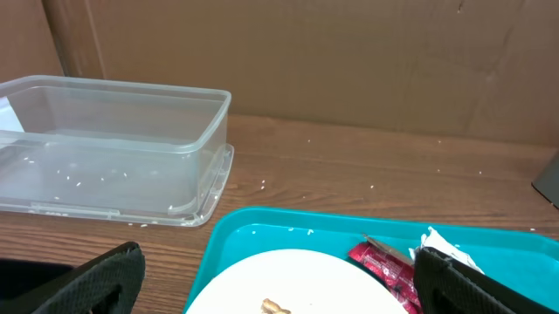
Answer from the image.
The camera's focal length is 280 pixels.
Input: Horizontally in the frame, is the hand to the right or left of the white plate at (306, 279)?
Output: Left
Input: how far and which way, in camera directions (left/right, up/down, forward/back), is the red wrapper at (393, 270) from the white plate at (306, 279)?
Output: Right 85 millimeters; up 3 millimeters; forward 11 millimeters
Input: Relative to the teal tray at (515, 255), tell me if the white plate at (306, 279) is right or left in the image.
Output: Left
